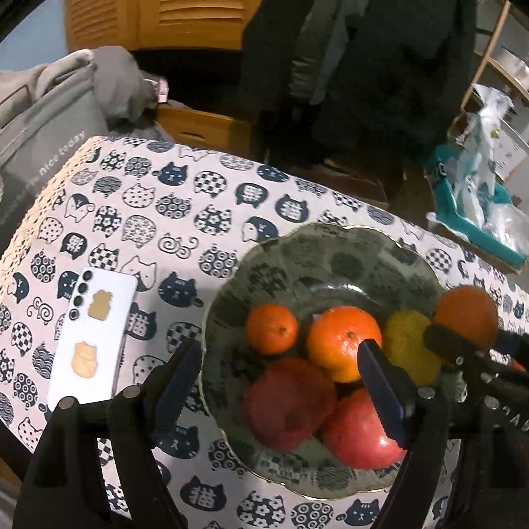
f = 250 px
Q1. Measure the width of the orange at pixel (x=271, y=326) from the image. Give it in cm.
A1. 4 cm.

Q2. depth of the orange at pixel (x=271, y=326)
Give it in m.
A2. 0.19 m.

